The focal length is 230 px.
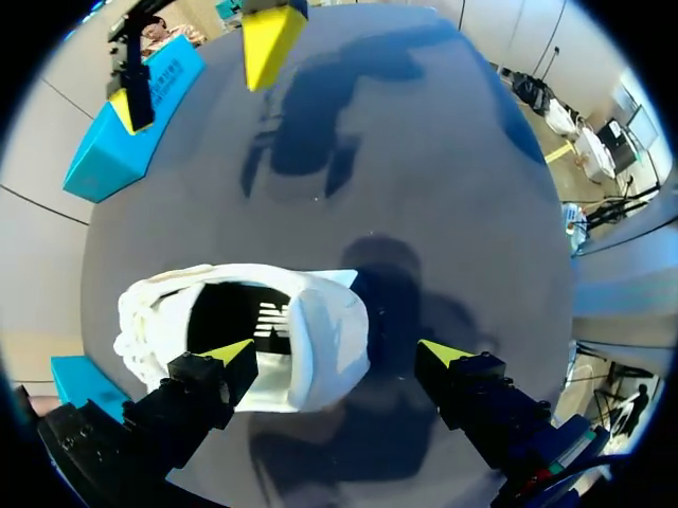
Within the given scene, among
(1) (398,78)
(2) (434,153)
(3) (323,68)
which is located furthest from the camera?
(3) (323,68)

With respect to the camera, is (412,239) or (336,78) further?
(336,78)

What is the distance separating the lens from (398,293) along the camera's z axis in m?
0.185

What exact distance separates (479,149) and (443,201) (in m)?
0.094

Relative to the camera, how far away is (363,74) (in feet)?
0.786

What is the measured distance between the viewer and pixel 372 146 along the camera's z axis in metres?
0.214

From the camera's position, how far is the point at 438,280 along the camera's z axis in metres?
0.182

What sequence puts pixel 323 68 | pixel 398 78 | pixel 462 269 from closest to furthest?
pixel 462 269 < pixel 398 78 < pixel 323 68

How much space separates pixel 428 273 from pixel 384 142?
0.144 metres

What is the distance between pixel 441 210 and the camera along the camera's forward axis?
19.2cm

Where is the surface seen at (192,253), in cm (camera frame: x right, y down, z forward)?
(-16.9, -0.7, 22.3)

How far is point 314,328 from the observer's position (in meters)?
0.086

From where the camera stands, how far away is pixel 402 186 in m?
0.201

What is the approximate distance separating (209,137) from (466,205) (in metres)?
0.349

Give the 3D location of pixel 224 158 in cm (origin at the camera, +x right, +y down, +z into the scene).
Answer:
(-14.6, -13.1, 24.2)

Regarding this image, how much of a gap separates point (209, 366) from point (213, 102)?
42.1cm

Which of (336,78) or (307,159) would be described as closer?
(307,159)

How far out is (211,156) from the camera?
0.247 metres

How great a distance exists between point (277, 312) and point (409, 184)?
0.165 meters

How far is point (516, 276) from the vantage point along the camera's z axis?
0.557 feet

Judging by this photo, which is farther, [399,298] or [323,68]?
[323,68]

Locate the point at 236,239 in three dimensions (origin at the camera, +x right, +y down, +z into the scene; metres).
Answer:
(-0.104, -0.020, 0.216)

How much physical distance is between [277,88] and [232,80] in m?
0.134
